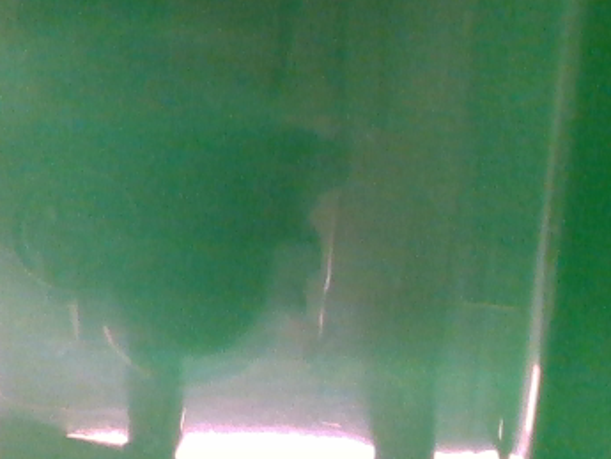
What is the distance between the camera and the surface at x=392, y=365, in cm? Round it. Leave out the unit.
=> 23
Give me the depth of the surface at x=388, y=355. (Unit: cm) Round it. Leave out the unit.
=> 23
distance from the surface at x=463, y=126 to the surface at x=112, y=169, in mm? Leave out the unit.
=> 70
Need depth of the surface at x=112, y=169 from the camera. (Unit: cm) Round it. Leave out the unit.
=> 21
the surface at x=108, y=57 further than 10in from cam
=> Nope.
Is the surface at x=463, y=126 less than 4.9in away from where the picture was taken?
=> Nope.
